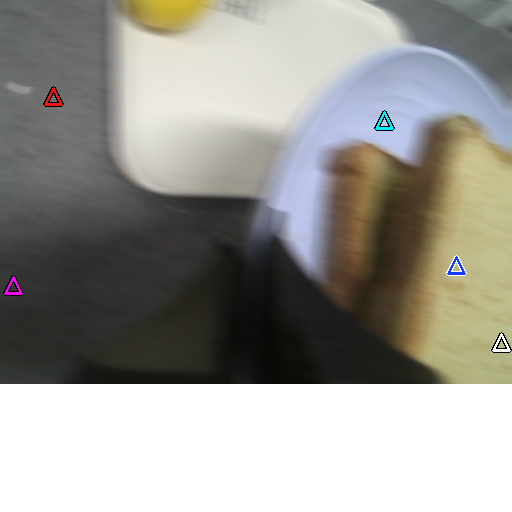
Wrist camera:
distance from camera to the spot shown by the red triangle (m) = 0.254
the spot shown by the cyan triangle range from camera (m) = 0.201
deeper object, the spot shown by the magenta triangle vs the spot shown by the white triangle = spot shown by the magenta triangle
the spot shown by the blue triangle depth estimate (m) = 0.151
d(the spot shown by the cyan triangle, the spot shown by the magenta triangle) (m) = 0.209
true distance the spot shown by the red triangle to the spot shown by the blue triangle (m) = 0.246
